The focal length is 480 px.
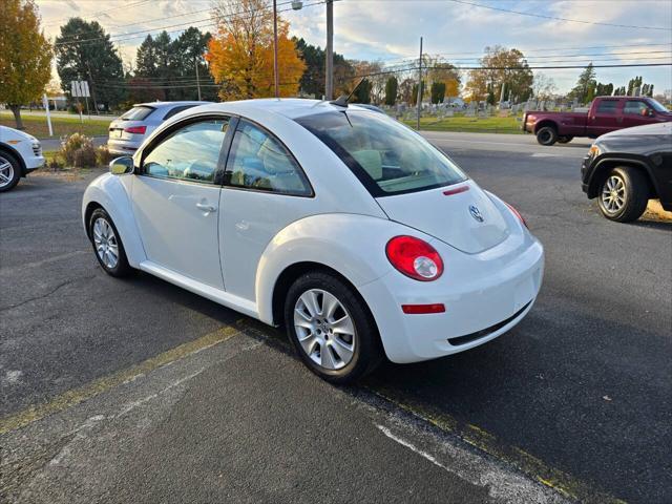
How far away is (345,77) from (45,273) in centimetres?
6421

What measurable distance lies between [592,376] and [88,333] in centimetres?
350

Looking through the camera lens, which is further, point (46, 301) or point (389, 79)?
point (389, 79)

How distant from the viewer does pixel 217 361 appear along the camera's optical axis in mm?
3148

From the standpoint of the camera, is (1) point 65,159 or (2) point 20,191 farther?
(1) point 65,159

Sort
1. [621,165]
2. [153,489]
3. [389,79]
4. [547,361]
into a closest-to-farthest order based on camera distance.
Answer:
1. [153,489]
2. [547,361]
3. [621,165]
4. [389,79]

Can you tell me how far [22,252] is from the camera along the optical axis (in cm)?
552

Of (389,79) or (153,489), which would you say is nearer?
(153,489)

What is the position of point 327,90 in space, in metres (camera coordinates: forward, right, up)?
(23.52, -0.44, 7.95)

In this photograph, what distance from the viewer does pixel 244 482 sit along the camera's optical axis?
2.14m

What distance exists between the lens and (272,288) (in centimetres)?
298

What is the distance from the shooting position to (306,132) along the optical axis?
296cm

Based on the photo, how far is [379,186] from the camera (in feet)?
9.12

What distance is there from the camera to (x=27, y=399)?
2752 millimetres

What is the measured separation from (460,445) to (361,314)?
0.81m

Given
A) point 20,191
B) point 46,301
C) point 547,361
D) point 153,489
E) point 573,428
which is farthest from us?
point 20,191

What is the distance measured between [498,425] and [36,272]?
462 centimetres

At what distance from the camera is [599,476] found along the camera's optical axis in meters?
2.17

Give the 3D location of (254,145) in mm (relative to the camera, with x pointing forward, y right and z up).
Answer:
(3139, -536, 702)

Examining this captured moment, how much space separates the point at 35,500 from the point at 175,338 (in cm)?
149

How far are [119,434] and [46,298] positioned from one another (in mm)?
2320

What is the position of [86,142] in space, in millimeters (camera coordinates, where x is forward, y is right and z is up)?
(12781, -6686, 2942)

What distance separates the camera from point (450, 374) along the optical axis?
3018mm
